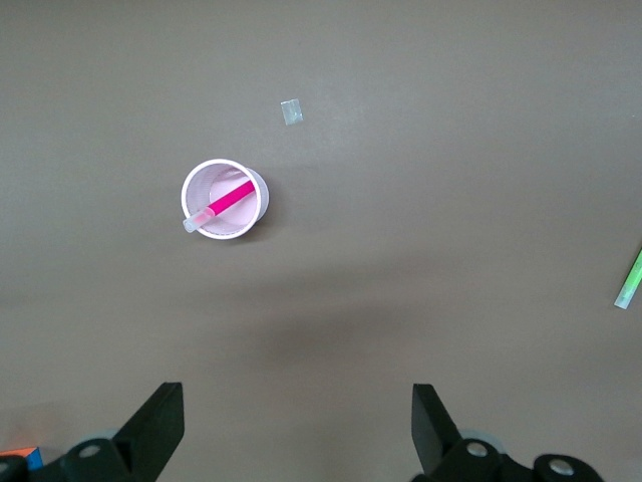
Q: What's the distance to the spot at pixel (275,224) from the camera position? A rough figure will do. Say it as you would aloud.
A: Fifty-four centimetres.
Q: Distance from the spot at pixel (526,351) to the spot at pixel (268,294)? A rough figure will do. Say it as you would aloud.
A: Thirty-nine centimetres.
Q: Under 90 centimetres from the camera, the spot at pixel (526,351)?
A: Yes.
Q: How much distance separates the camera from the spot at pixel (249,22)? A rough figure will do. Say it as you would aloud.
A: Fifty centimetres.
